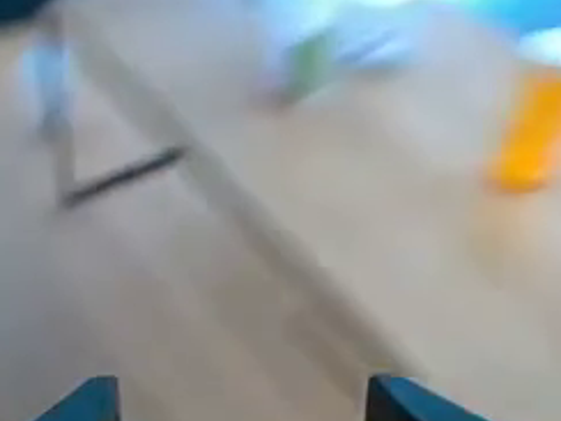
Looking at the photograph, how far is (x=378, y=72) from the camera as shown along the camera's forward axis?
385 mm

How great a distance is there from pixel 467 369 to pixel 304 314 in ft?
0.682

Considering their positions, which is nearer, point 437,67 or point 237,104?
point 237,104

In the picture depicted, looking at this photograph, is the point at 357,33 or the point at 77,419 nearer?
the point at 77,419

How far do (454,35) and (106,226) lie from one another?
0.805 ft

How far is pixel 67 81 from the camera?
61.8cm

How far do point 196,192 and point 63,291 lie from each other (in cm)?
12.8

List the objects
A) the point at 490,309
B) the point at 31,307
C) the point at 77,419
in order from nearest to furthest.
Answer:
the point at 77,419 < the point at 490,309 < the point at 31,307

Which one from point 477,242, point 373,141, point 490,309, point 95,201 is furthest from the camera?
point 95,201

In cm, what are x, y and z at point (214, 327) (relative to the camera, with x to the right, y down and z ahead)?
(-4.0, 7.1, 44.3)

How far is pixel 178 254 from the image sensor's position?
1.591 feet

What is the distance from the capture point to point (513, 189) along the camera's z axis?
0.325m

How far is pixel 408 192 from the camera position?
0.321m

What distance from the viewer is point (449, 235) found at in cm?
30.3

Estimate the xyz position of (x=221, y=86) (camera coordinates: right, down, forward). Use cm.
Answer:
(-3.0, -6.0, 36.8)

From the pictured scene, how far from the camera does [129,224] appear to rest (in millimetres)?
502

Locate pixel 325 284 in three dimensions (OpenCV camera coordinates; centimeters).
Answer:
(1.6, 2.8, 27.9)

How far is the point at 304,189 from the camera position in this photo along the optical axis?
1.040ft

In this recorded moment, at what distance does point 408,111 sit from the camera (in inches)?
14.27

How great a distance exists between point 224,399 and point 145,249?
0.413 ft

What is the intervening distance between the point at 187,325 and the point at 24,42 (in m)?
0.352

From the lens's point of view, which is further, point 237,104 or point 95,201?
point 95,201
